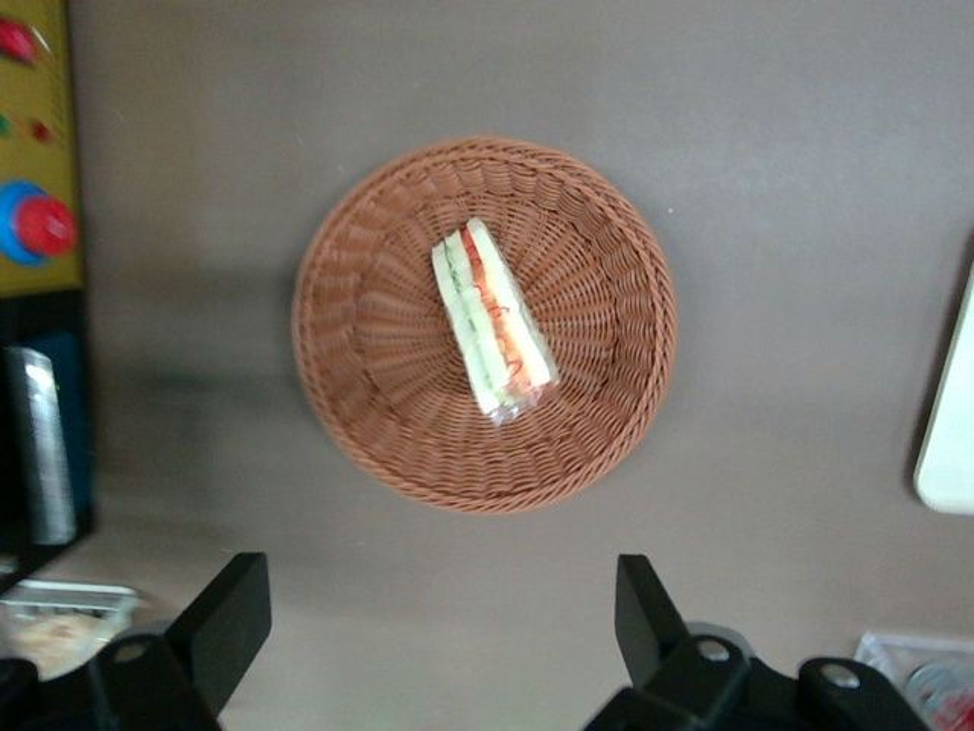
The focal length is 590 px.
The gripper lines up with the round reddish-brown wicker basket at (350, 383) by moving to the left.
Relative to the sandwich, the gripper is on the left.
